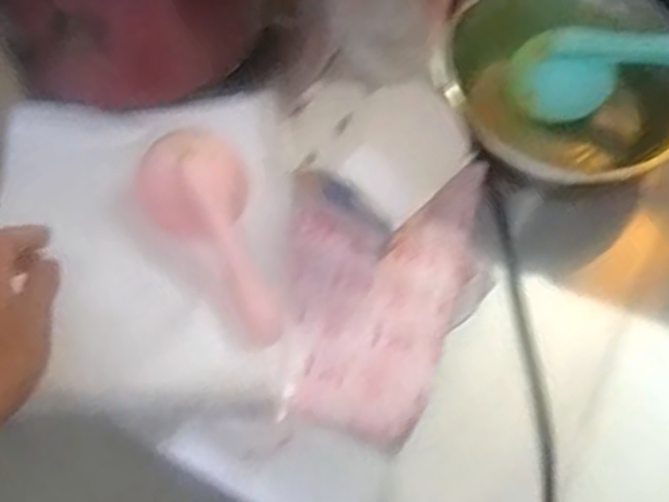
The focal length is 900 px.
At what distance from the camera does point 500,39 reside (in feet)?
2.930

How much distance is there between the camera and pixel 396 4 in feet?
2.901

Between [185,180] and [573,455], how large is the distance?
42.4cm

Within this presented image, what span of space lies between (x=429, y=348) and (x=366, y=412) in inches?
3.04

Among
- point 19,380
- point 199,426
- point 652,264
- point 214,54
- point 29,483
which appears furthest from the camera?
point 29,483

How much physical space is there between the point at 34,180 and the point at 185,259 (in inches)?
6.04

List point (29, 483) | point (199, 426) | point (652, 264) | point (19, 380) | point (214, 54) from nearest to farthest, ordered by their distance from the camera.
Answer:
point (19, 380) < point (199, 426) < point (214, 54) < point (652, 264) < point (29, 483)

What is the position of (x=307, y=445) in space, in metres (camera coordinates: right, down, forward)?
(-0.022, 0.155, 0.725)

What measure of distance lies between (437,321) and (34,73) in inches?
16.30

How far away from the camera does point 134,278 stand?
0.741 metres

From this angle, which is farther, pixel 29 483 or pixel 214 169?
pixel 29 483

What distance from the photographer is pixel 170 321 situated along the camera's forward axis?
0.735 metres

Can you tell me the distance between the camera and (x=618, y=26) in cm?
83.9

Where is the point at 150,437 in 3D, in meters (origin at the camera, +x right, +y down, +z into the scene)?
(-0.145, 0.147, 0.715)

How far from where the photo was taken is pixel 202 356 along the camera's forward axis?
28.75 inches

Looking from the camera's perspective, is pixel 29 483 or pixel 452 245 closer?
pixel 452 245

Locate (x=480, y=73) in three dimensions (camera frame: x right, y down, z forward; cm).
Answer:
(14.2, -17.2, 87.8)

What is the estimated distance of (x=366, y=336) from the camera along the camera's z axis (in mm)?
764

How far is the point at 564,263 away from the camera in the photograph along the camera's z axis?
96.4cm

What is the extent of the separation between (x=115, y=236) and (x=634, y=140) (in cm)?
49.1

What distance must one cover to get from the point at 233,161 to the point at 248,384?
0.197 metres

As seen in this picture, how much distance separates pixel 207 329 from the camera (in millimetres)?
739

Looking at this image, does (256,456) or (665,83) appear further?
(665,83)
